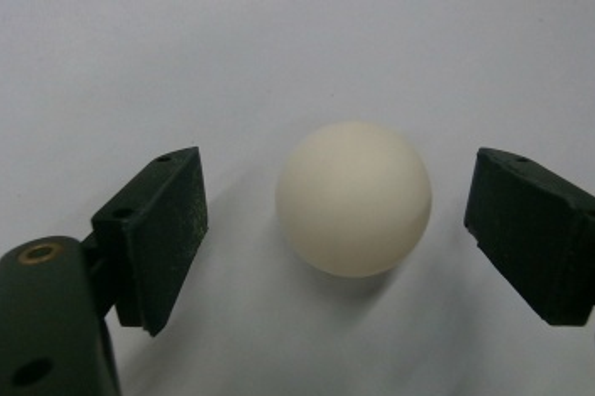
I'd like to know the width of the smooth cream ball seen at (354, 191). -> Looks like 38 millimetres.
